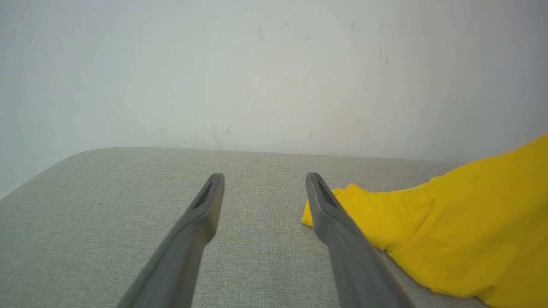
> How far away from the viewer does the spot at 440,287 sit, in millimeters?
I'd say 180 mm.
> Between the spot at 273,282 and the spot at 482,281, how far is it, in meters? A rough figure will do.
0.18 m or so.
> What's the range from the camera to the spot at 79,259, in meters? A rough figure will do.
Roughly 0.20 m.
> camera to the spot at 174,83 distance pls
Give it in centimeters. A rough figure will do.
It's 51 cm away.
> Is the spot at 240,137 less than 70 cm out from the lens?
yep
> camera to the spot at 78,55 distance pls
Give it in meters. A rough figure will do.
Close to 0.47 m.
